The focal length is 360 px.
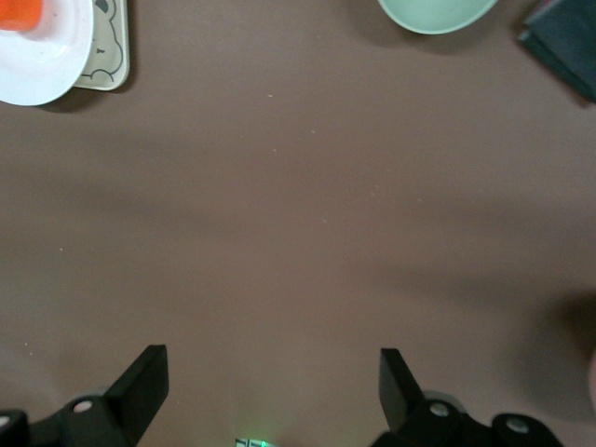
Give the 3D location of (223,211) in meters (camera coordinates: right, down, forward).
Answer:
(-0.103, -0.017, 0.482)

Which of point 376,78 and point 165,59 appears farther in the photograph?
point 165,59

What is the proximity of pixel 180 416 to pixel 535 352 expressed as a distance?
56.4 cm

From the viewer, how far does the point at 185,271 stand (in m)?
0.52

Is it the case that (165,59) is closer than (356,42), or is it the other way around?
(356,42)

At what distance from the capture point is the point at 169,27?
1.374 ft

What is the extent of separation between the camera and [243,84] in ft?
1.39

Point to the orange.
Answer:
(17, 11)

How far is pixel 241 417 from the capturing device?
59.7 centimetres

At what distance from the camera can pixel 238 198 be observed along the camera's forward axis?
472 mm

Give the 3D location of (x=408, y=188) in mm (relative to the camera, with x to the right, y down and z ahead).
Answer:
(129, -43, 430)

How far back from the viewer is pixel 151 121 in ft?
1.51

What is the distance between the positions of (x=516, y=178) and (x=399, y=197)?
0.425ft

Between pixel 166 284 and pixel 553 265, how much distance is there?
20.35 inches

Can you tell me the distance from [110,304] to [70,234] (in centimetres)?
12.5

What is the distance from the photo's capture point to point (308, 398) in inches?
21.98

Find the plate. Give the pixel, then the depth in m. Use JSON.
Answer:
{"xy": [37, 65], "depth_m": 0.449}

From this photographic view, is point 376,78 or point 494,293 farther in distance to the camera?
point 494,293

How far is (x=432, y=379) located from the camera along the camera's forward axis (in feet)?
1.67
